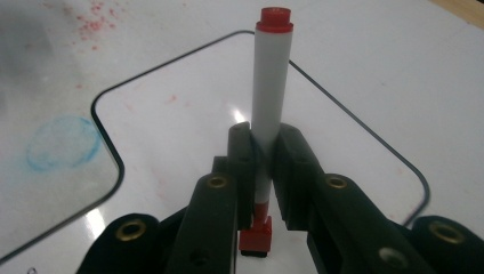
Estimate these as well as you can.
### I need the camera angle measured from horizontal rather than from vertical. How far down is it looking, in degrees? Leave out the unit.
59

